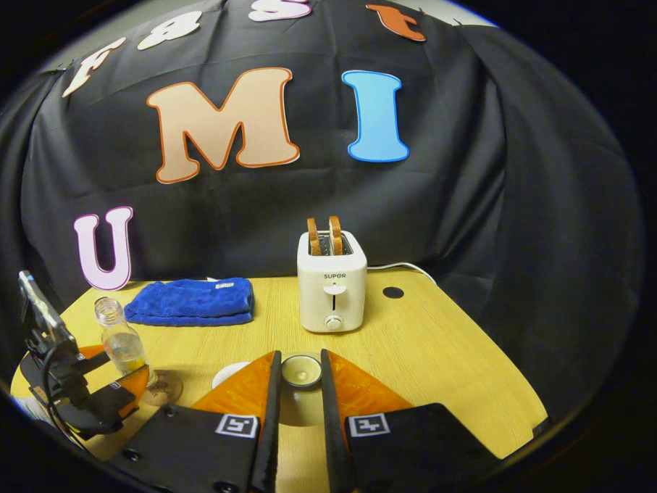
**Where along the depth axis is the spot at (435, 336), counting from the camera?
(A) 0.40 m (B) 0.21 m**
(A)

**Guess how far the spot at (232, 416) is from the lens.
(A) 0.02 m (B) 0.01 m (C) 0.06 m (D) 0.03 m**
(C)

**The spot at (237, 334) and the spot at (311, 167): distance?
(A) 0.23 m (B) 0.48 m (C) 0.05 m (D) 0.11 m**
(B)

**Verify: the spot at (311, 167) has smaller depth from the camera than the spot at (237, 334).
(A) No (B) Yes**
(A)

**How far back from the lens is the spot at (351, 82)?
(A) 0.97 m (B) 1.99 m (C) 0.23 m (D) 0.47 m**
(D)

